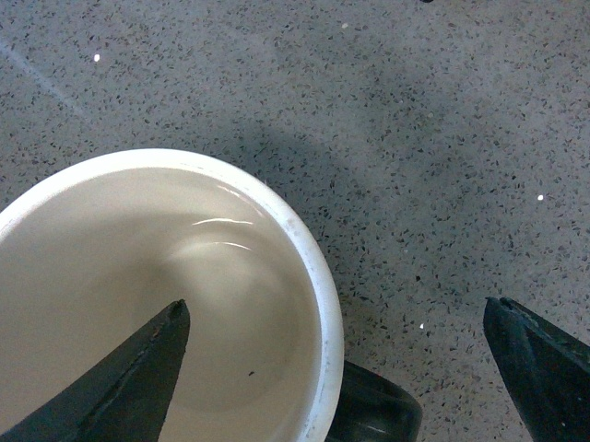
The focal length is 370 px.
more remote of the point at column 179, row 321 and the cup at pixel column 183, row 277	The cup at pixel column 183, row 277.
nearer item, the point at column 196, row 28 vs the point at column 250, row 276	The point at column 250, row 276.
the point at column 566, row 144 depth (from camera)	19.4 cm.
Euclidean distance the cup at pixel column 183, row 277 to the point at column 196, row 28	14.6 cm.
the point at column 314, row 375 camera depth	8.5 cm.
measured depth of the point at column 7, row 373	10.2 cm.
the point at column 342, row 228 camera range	18.4 cm.
